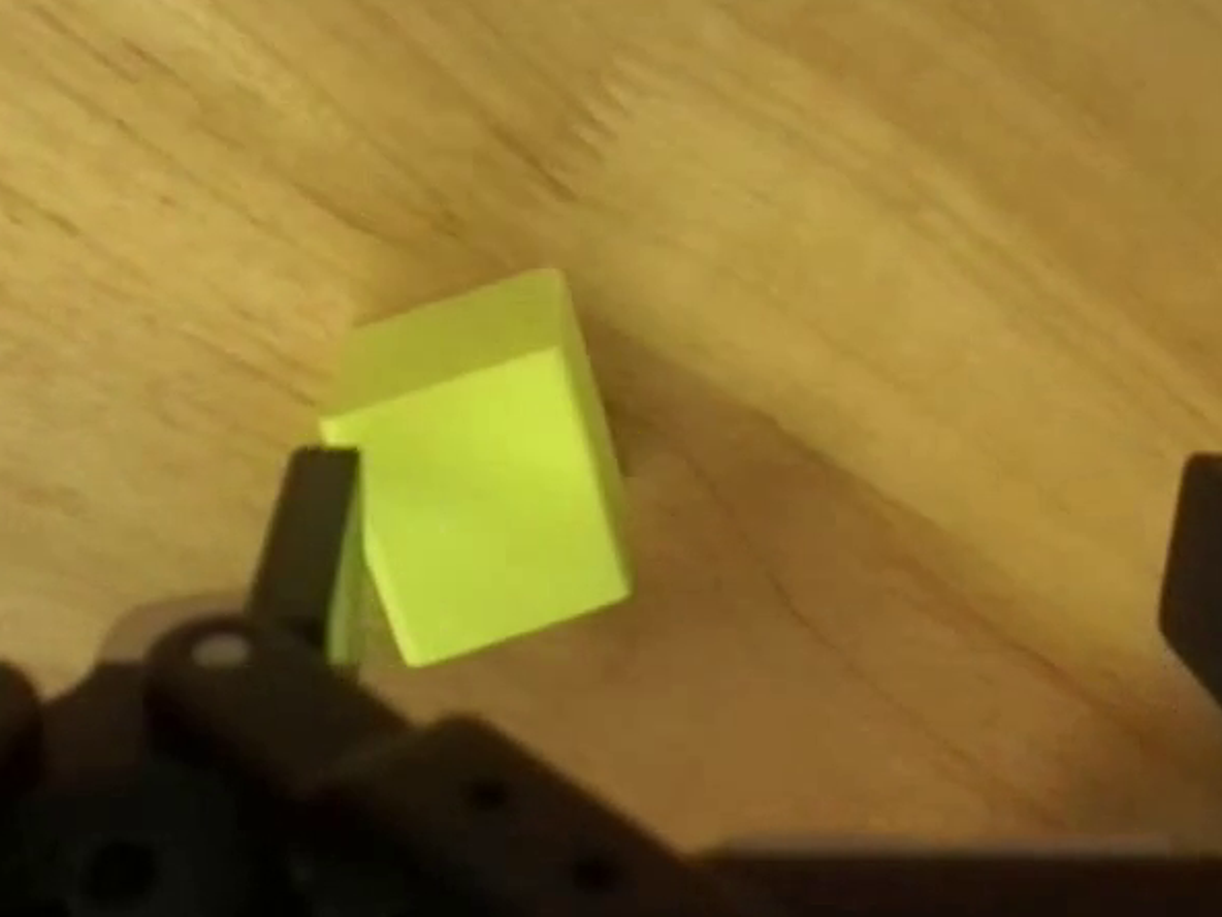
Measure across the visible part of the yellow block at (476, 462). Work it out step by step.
Physical size ≈ 4.1 cm
Edges: (426, 307), (532, 633)
Apparent size = √((532 - 426)² + (633 - 307)²) = 343 px
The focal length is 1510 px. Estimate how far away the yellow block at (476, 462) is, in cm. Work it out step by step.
Distance = focal length · physical size / apparent size = 1510 · 4.1 / 343 = 18.0 cm
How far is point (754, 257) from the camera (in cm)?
19.7
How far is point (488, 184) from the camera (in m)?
0.189
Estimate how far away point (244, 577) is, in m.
0.202
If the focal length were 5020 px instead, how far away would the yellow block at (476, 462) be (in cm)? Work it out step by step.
Distance = focal length · physical size / apparent size = 5020 · 4.1 / 343 = 60.0 cm
